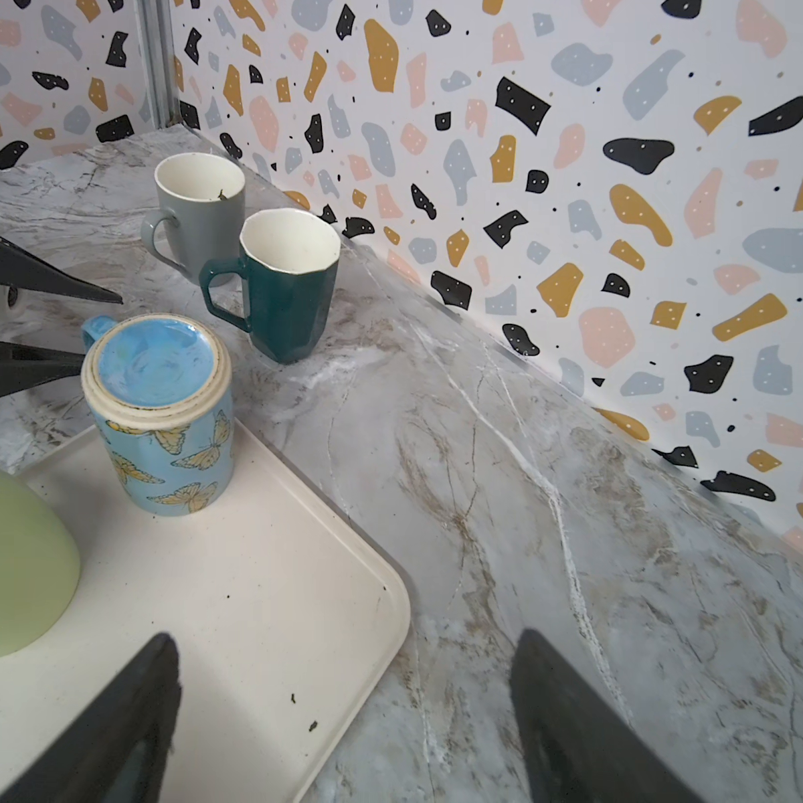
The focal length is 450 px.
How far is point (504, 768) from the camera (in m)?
0.278
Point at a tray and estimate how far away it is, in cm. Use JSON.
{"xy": [278, 600], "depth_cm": 31.0}
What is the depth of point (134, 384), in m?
0.257
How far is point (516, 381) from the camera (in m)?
0.483
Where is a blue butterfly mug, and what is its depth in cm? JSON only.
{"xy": [158, 363], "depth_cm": 26.9}
